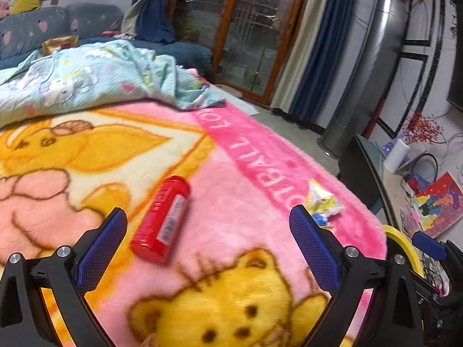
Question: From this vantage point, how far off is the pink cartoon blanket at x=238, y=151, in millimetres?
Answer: About 343mm from the camera.

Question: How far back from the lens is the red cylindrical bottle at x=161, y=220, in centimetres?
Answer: The depth is 17.1cm.

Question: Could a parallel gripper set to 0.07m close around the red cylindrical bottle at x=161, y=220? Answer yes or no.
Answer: Yes

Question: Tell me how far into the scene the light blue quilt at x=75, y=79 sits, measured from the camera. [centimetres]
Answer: Roughly 32.4cm.

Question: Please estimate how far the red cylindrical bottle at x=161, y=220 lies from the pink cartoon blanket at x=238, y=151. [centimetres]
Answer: It comes to 20.8cm.

